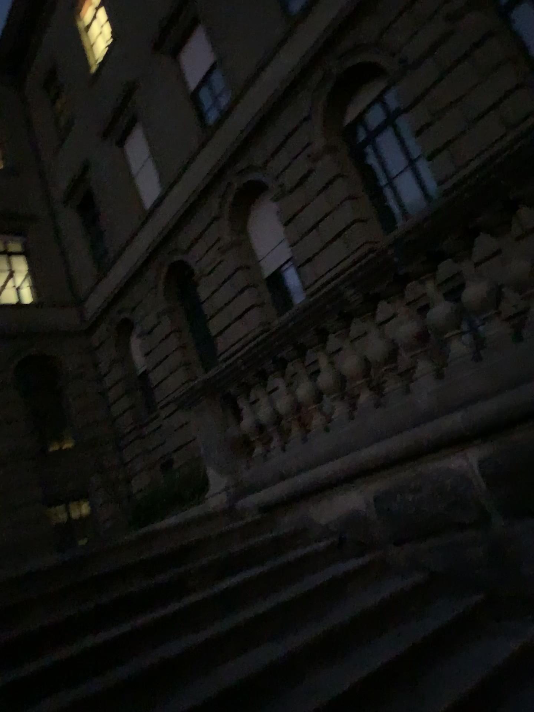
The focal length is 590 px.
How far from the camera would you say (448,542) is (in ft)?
10.8

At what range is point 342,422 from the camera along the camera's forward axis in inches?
164

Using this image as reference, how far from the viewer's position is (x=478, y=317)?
10.9 ft

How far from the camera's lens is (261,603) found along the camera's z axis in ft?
10.3

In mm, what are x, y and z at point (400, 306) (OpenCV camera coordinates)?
(850, -268, 3717)

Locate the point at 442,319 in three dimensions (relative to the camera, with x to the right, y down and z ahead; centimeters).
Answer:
(105, -17, 350)

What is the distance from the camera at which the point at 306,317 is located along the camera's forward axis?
4.25 metres

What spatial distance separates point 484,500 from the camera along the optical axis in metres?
3.13

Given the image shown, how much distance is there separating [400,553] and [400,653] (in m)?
0.83

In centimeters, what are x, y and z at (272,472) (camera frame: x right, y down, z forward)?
(6, 98, 466)

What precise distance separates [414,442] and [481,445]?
0.39 meters

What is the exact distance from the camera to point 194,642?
284 cm

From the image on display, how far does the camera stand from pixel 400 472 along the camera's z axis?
359cm

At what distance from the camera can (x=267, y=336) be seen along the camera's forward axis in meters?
4.61
